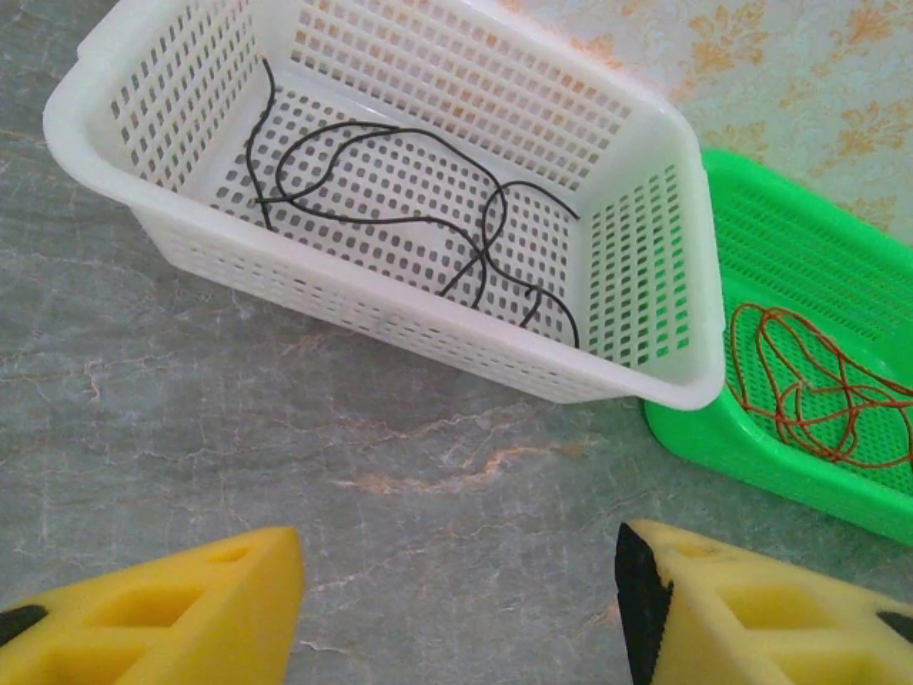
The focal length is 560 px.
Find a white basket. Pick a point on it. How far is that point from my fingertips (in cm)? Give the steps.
Where the fingertips would meet: pixel (456, 551), depth ≈ 9.4 cm
White basket: pixel (371, 293), depth ≈ 24.5 cm
Ahead = object depth − fingertip depth = 24.5 − 9.4 = 15.1 cm
Right of the fingertips ≈ -3.5 cm
Down from the fingertips ≈ -5.7 cm
Total distance = √(ahead² + right² + down²) = √(15.1² + (-3.5)² + (-5.7)²) = 16.5 cm
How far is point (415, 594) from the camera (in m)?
0.296
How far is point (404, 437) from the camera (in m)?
0.334
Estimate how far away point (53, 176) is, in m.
0.321
